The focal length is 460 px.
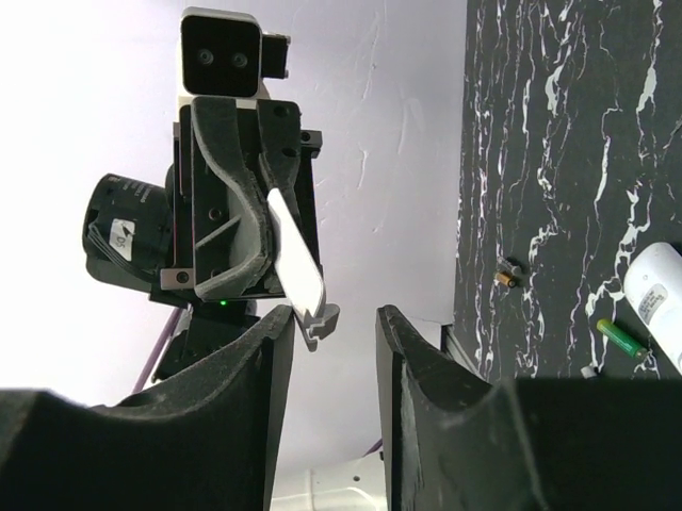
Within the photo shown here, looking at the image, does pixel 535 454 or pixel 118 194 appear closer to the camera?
pixel 535 454

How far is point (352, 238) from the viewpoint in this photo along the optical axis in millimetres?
724

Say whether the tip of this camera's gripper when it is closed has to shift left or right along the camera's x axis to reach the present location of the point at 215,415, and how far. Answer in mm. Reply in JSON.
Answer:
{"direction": "left", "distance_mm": 17}

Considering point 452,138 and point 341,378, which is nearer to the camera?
point 452,138

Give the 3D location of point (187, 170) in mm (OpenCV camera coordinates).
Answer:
(-78, -43, 236)

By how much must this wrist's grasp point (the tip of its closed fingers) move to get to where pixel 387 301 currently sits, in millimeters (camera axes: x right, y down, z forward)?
(79, 57, 606)

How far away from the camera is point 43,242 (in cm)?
69.9

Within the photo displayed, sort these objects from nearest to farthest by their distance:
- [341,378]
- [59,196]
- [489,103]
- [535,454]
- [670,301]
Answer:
[535,454]
[670,301]
[489,103]
[59,196]
[341,378]

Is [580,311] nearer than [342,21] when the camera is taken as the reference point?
Yes

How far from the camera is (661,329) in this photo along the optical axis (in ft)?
0.841

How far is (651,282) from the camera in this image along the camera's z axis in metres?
0.265

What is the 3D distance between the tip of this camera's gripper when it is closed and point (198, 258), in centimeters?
9.2

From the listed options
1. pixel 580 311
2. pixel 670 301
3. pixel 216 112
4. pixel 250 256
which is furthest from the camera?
pixel 580 311

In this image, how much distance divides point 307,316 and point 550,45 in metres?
0.398

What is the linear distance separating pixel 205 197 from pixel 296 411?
0.648 metres

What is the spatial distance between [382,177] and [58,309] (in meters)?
0.542

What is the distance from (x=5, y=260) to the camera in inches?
27.69

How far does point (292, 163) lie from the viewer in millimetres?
212

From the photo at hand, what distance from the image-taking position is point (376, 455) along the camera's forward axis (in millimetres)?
492

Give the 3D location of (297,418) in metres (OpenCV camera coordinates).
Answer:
(-0.074, 0.285, 0.803)

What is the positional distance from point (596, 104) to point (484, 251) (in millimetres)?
269

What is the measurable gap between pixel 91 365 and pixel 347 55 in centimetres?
62.8

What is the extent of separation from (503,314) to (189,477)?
1.722 ft

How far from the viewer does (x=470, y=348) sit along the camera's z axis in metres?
0.662

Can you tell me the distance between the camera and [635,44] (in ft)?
0.988

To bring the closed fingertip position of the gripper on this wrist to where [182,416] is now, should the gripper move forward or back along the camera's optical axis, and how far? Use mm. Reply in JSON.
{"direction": "back", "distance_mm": 90}

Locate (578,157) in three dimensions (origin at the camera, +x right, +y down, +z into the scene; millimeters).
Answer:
(195, -81, 372)
